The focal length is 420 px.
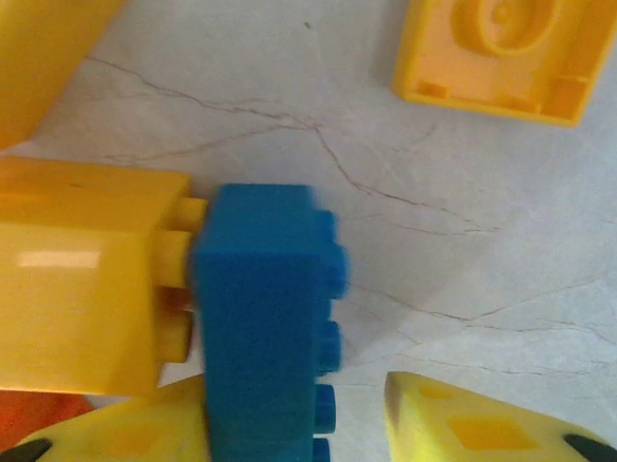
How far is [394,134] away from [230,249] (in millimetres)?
44

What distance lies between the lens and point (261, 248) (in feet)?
0.198

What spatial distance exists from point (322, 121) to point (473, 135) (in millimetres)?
31

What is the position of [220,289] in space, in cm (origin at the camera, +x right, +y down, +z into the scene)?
(-1.3, 0.9, 6.1)

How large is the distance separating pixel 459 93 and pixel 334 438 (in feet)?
0.323

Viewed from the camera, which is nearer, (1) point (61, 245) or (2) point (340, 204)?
(1) point (61, 245)

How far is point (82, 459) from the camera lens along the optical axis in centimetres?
5.8

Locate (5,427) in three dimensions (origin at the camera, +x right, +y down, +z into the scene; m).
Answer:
(-0.068, 0.045, 0.090)

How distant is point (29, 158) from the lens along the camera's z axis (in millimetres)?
82

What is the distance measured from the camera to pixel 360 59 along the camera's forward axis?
0.079m

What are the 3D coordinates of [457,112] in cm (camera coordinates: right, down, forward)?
(3.0, -2.4, 8.3)

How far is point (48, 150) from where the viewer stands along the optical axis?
0.270 feet

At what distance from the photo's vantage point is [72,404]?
4.17 inches

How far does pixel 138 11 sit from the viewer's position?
73 millimetres

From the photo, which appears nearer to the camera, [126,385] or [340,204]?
[126,385]

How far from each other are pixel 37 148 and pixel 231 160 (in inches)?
1.54

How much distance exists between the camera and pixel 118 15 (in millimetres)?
73

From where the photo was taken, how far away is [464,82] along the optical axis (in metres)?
0.080

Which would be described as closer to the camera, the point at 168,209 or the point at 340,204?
the point at 168,209

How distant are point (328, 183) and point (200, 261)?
38 mm
